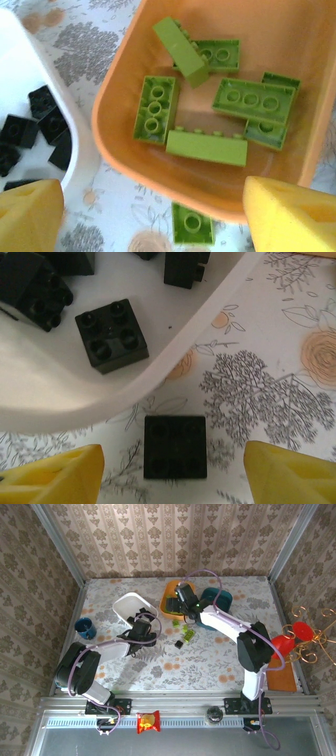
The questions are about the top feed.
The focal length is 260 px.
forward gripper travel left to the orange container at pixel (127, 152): 4 inches
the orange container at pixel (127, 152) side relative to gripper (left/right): Left
